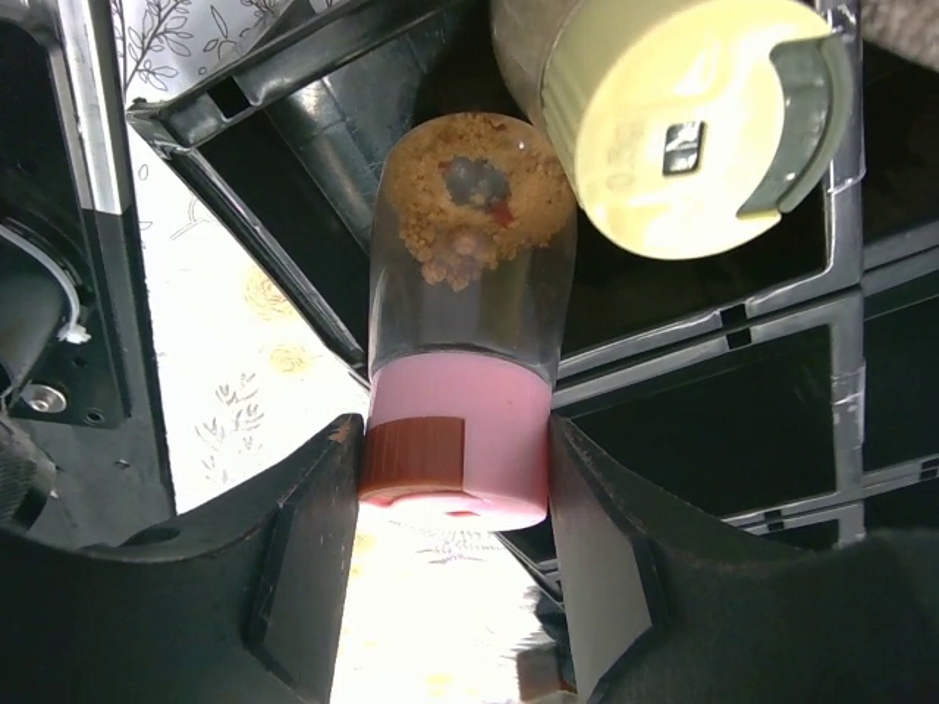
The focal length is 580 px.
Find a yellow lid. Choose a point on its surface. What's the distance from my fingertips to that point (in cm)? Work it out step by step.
Where the fingertips would meet: at (452, 427), depth: about 14.9 cm
Yellow lid: at (663, 99), depth: about 9.1 cm
Forward = object depth - fingertip depth = 9.1 - 14.9 = -5.8 cm
Right of the fingertips: about 3.4 cm
Down from the fingertips: about -5.9 cm
Straight-line distance = sqrt(forward^2 + right^2 + down^2) = sqrt((-5.8)^2 + 3.4^2 + (-5.9)^2) = 8.9 cm
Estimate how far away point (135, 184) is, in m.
0.216
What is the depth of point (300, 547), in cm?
8.7
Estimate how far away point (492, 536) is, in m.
0.400
